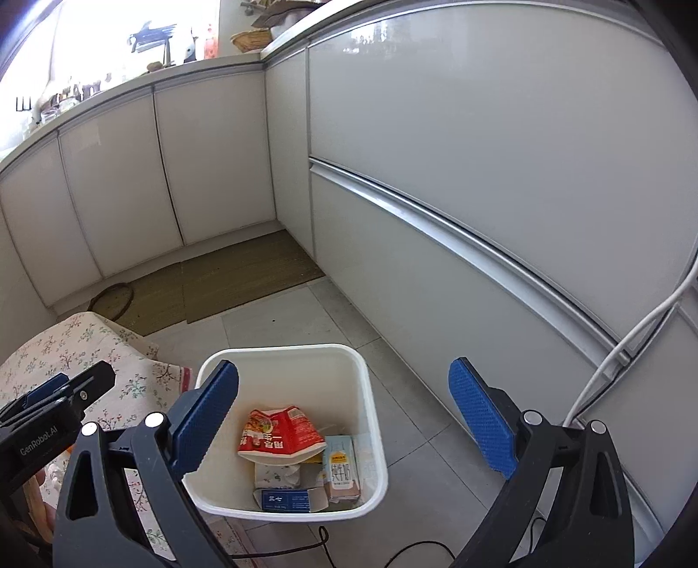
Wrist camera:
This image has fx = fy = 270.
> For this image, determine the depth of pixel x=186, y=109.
Pixel x=186, y=109 sits about 629 mm away.
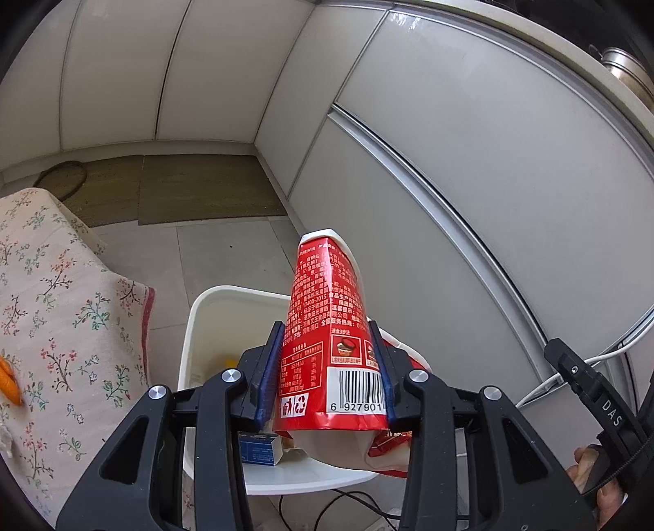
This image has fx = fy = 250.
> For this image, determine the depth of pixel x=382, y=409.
Pixel x=382, y=409 sits about 69 mm away.
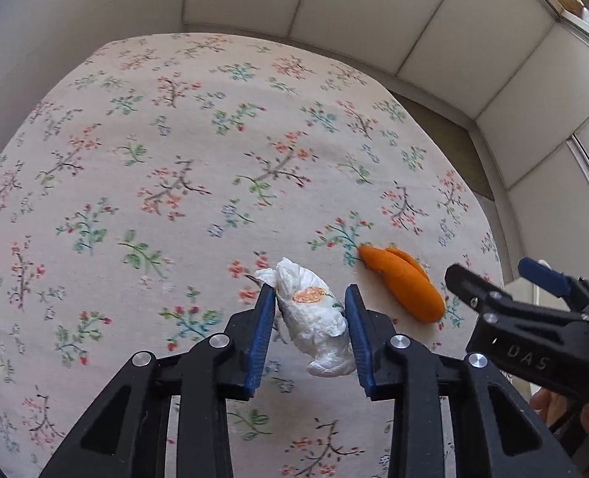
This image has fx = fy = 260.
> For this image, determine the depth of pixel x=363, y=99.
Pixel x=363, y=99 sits about 288 mm away.
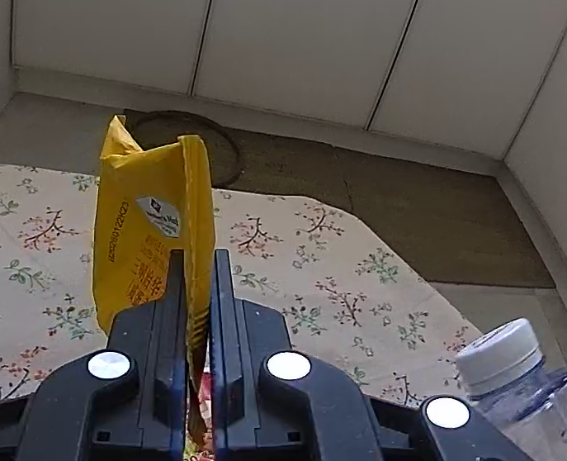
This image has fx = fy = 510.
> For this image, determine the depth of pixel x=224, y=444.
Pixel x=224, y=444 sits about 75 mm away.
